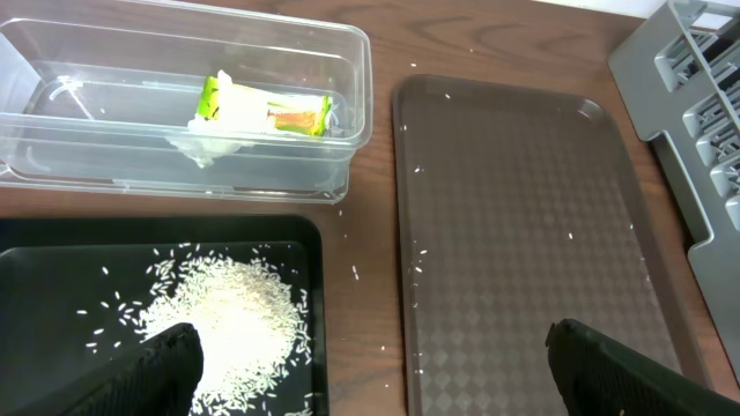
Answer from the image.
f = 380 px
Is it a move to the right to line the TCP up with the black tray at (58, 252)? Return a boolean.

false

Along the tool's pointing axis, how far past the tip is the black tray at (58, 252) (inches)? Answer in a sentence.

Projected onto the approach axis, the distance from the fingertips to the black tray at (58, 252) comes to 7.5 inches.

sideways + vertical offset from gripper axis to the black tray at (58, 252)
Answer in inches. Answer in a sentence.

The in-plane displacement from the gripper axis to the black tray at (58, 252) amounts to 10.3 inches to the left and 3.8 inches down.

